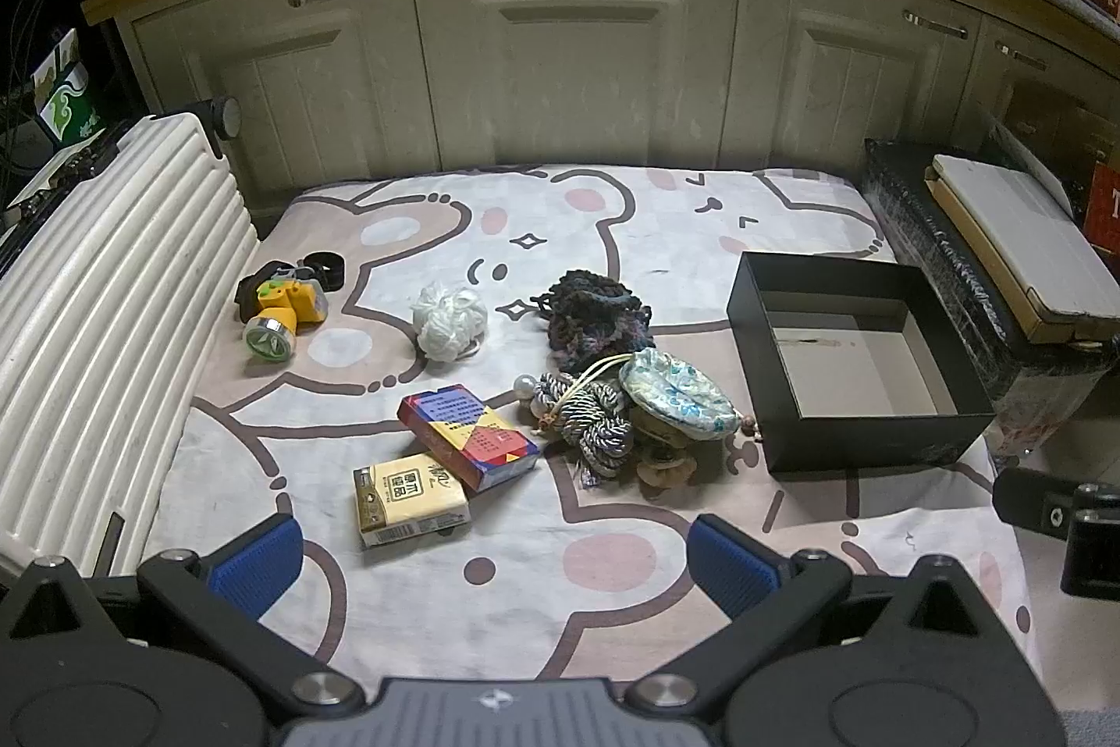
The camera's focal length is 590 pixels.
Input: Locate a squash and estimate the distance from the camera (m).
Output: Not in frame.
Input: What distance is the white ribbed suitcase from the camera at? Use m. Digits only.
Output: 0.318
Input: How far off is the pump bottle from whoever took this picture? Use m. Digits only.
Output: Not in view.
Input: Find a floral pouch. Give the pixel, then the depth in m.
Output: (676, 394), 0.398 m
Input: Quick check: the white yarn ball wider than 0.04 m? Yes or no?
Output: Yes.
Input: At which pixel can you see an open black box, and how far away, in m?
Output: (857, 365), 0.452 m
